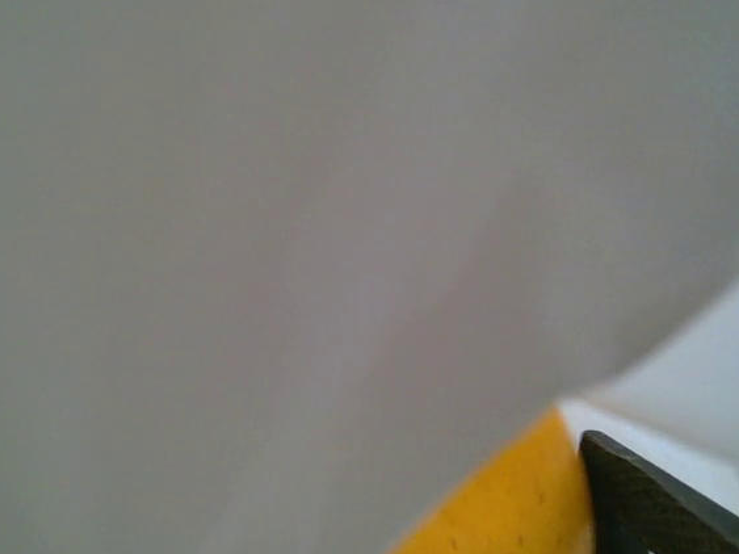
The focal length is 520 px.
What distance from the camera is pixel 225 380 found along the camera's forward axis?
0.598ft

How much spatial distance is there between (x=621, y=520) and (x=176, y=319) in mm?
160

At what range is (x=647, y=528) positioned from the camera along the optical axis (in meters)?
0.07

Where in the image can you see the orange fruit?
(498, 538)

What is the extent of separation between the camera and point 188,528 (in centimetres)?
14.4

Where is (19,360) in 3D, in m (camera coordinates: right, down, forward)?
(-0.111, 0.026, 0.157)

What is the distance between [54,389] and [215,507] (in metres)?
0.06

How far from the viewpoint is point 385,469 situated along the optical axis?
7.25 inches

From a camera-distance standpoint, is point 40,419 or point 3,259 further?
point 3,259

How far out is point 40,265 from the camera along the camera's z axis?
0.600 feet

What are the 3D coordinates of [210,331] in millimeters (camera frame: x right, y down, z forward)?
(-61, 21, 194)

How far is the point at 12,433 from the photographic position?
14.1cm

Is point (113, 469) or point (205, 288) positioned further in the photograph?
point (205, 288)

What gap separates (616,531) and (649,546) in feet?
0.04

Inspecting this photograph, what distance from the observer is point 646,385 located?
0.29 metres

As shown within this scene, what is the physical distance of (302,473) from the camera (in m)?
0.17

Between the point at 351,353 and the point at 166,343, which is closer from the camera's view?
the point at 166,343
